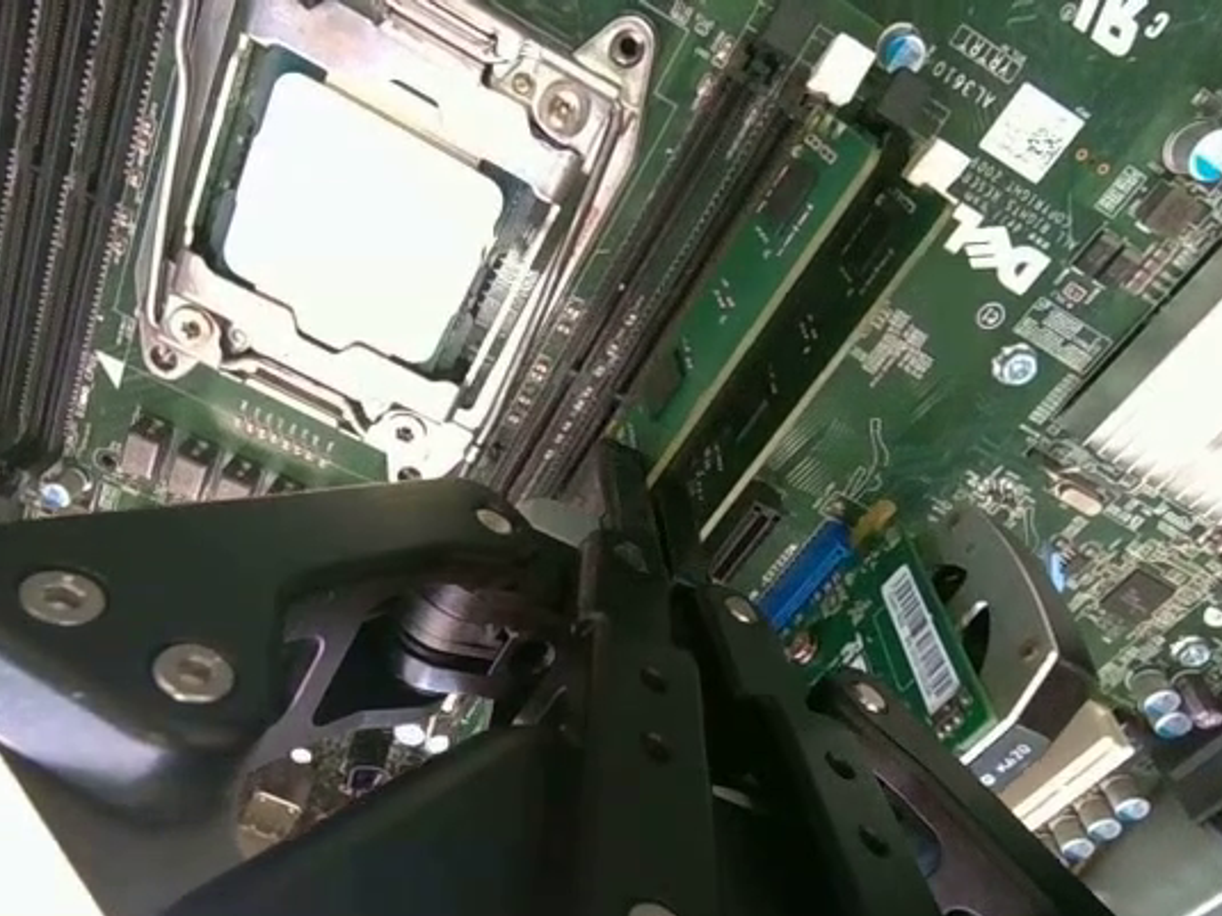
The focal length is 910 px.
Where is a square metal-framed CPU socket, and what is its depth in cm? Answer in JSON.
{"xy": [391, 195], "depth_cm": 15.8}
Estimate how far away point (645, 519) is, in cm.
14.5
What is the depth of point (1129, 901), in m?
0.23
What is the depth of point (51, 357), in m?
0.18
